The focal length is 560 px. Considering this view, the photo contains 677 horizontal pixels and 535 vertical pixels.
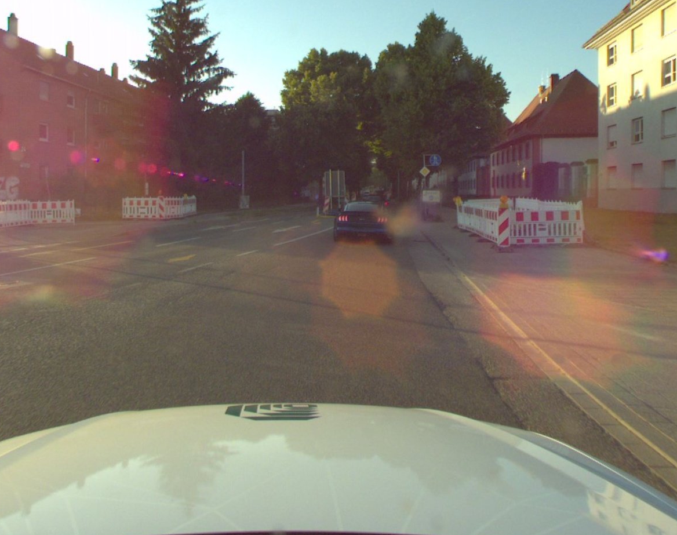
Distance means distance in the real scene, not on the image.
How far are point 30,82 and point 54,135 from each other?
418cm

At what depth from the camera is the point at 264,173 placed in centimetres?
6252

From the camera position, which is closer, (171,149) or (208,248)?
(208,248)

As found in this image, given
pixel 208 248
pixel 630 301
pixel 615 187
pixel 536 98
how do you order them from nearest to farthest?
pixel 630 301 → pixel 208 248 → pixel 615 187 → pixel 536 98

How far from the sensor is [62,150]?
3714 centimetres

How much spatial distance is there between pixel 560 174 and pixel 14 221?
44.0 metres

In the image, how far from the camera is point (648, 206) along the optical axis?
114 ft

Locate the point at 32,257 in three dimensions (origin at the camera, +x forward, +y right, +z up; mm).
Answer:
(12584, -7324, 190)

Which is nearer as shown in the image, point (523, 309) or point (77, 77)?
point (523, 309)

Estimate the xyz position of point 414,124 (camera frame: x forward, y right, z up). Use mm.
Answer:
(29577, 3783, 7433)

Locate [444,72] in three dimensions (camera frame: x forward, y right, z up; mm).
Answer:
(28699, 5240, 9898)

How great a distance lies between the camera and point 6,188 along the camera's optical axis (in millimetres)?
32540

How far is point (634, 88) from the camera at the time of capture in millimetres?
35661

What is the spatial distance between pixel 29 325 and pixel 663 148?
113 feet

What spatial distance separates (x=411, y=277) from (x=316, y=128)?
41693mm

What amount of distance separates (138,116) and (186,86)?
633 cm

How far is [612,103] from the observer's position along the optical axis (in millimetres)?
39337

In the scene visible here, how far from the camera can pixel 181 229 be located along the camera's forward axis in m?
22.1

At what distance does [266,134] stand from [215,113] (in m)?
23.2

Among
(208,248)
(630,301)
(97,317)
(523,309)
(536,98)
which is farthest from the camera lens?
(536,98)

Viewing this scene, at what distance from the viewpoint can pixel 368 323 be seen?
705 cm

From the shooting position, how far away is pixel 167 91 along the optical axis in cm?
4109

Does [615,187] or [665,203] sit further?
[615,187]
